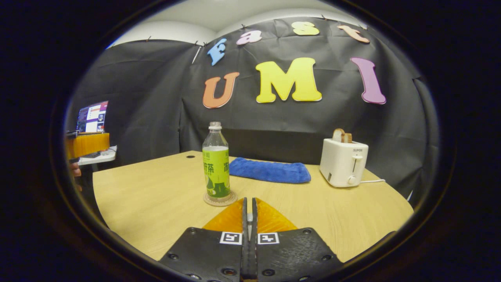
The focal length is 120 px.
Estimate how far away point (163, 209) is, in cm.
19.8
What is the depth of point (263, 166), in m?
0.52
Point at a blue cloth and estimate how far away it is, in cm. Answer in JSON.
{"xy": [261, 170], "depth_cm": 47.8}
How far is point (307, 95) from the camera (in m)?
0.54
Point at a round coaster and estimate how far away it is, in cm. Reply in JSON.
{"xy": [218, 204], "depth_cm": 25.8}
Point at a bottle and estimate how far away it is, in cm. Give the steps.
Pixel: (214, 146)
Edge pixels: (203, 162), (228, 161)
Size in the image = √((228 − 203)² + (162 − 161)²) = 25 px
Physical size ≈ 5.4 cm
Depth = focal length × physical size ÷ size in the image = 120 × 5.4 ÷ 25 = 25.9 cm
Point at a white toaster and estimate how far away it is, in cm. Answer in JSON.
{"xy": [343, 159], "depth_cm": 30.7}
